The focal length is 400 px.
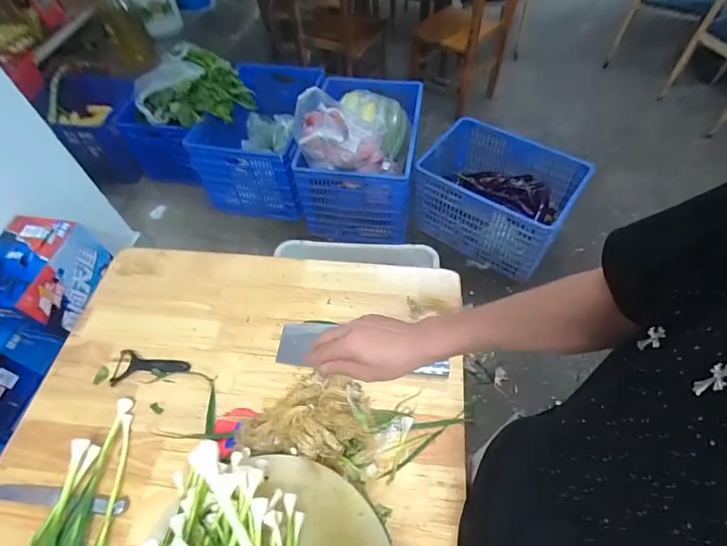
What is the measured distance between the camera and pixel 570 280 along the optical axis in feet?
1.407

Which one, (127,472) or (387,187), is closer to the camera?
(127,472)

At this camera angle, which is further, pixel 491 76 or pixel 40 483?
pixel 491 76

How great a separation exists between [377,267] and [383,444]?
1.154 ft

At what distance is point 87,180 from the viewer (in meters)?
1.474

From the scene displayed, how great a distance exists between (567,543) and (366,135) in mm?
1495

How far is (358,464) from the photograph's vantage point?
24.74 inches

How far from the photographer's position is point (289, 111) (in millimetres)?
2150

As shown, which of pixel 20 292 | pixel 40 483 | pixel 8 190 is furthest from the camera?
pixel 8 190

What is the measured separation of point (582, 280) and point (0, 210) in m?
1.759

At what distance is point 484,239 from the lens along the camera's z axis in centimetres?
165.4

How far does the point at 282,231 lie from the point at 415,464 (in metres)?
1.417

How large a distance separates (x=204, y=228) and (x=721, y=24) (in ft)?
8.680

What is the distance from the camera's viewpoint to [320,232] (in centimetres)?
182.7

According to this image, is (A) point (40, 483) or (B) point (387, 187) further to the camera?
(B) point (387, 187)

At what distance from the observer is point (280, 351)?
763 mm

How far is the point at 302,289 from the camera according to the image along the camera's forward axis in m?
0.834

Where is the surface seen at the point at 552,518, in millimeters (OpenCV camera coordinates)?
(154, 200, 325)

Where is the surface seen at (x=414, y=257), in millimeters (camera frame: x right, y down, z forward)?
(188, -55, 1462)

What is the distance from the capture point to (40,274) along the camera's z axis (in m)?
1.132

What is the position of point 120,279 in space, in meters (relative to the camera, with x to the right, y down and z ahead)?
(-0.523, 0.015, 0.860)

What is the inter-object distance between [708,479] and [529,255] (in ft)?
4.702

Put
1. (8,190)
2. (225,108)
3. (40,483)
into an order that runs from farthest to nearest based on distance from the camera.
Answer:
1. (225,108)
2. (8,190)
3. (40,483)
